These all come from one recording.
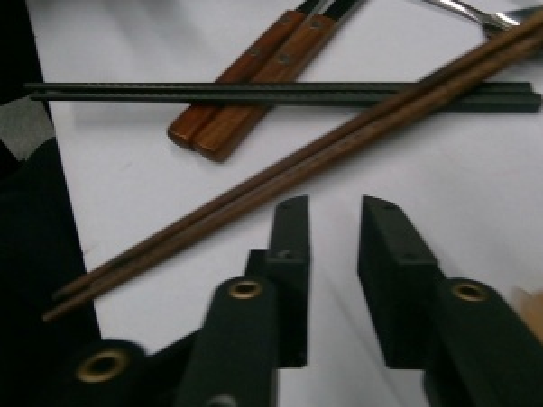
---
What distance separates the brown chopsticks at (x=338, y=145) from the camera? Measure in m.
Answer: The camera sees the brown chopsticks at (x=338, y=145) at a depth of 0.155m.
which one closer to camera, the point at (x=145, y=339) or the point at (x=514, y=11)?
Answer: In this photo, of the point at (x=145, y=339) and the point at (x=514, y=11), the one closer to the camera is the point at (x=145, y=339).
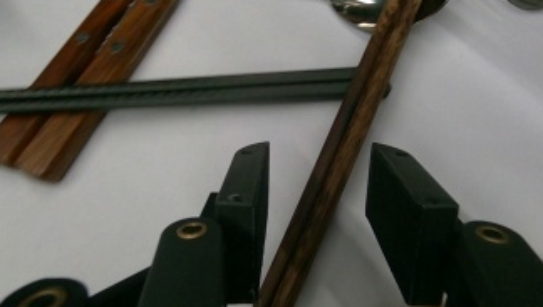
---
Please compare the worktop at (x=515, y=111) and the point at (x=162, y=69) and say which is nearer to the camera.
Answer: Of the worktop at (x=515, y=111) and the point at (x=162, y=69), the lower depth value goes to the worktop at (x=515, y=111).
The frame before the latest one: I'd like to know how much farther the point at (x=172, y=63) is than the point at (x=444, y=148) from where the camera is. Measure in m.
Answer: From the viewpoint, the point at (x=172, y=63) is farther than the point at (x=444, y=148) by approximately 0.078m.
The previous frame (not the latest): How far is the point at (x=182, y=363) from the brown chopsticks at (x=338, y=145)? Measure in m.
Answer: In the real scene, the point at (x=182, y=363) and the brown chopsticks at (x=338, y=145) are separated by 0.111m, point to point.
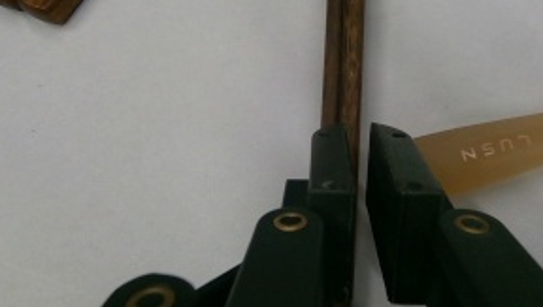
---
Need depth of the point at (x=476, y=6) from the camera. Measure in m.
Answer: The camera is separated from the point at (x=476, y=6) by 0.128m.
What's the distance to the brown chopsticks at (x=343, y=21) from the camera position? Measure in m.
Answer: The distance between the lens and the brown chopsticks at (x=343, y=21) is 0.114m.
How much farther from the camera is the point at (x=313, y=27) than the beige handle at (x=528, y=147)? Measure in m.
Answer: With the beige handle at (x=528, y=147) set to zero depth, the point at (x=313, y=27) sits at 0.035m.
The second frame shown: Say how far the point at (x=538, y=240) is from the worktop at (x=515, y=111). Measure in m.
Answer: The distance from the point at (x=538, y=240) to the worktop at (x=515, y=111) is 0.047m.
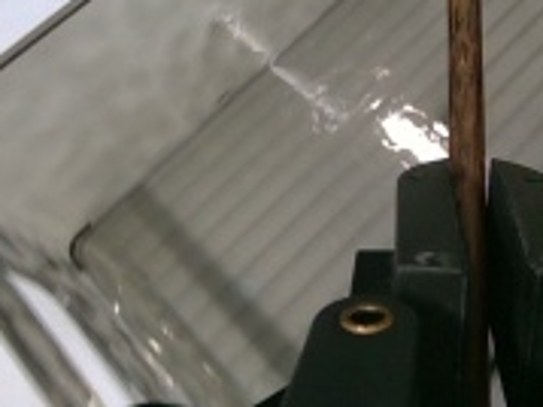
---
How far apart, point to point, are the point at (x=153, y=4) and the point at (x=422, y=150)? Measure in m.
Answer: The estimated distance from the point at (x=422, y=150) to the point at (x=153, y=4) is 0.100m.
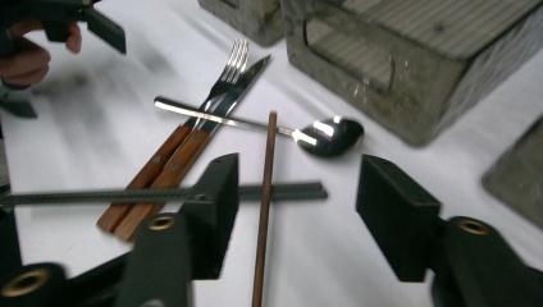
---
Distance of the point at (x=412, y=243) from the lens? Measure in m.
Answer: Along the camera's viewing axis, the point at (x=412, y=243) is 0.072m out.
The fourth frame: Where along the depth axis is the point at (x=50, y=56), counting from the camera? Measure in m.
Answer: As far as I can tell, the point at (x=50, y=56) is 0.205m from the camera.
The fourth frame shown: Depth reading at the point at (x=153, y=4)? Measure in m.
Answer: From the lens, the point at (x=153, y=4) is about 0.215m away.
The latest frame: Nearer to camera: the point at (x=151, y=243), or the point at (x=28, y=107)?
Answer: Comparing the point at (x=151, y=243) with the point at (x=28, y=107), the nearer to the camera is the point at (x=151, y=243).
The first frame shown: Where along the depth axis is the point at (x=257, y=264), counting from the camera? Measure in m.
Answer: The point at (x=257, y=264) has a depth from the camera of 0.084m.
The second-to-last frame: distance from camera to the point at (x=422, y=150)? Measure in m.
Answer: The point at (x=422, y=150) appears at a camera distance of 0.225m.
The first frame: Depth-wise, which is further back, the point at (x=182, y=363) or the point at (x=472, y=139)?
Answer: Between the point at (x=472, y=139) and the point at (x=182, y=363), the one that lies farther from the camera is the point at (x=472, y=139).
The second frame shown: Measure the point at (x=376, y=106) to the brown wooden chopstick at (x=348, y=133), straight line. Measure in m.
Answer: The distance separating the point at (x=376, y=106) and the brown wooden chopstick at (x=348, y=133) is roughly 0.015m.
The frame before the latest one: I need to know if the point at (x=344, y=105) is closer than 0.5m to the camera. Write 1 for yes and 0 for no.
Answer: 1
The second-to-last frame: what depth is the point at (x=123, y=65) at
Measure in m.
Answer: The point at (x=123, y=65) appears at a camera distance of 0.224m.
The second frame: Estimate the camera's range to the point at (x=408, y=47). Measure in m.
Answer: Along the camera's viewing axis, the point at (x=408, y=47) is 0.147m out.
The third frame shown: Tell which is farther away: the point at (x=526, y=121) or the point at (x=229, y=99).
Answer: Of the point at (x=526, y=121) and the point at (x=229, y=99), the one sitting further away is the point at (x=229, y=99).
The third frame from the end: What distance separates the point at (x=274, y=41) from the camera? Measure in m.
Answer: From the lens, the point at (x=274, y=41) is about 0.137m away.
